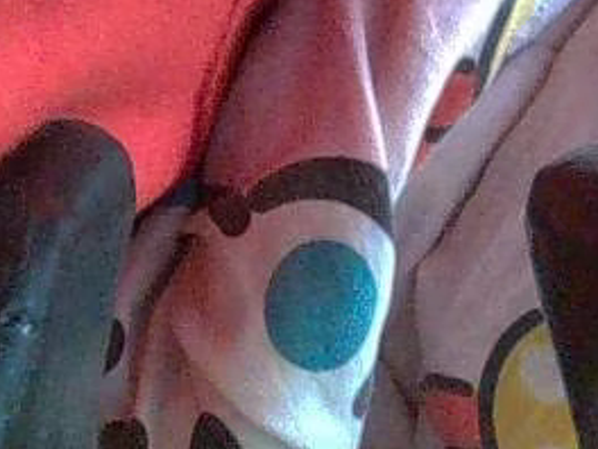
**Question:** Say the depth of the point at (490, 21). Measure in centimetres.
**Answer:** Approximately 16.8 centimetres

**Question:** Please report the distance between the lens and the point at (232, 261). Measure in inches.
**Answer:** Approximately 6.3 inches

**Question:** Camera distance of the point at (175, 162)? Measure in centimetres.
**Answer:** Approximately 15.1 centimetres

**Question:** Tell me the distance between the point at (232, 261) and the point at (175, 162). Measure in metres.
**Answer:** Approximately 0.021 metres

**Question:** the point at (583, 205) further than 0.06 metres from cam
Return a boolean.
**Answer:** True

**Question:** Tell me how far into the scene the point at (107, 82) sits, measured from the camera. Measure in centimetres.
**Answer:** Approximately 10.6 centimetres

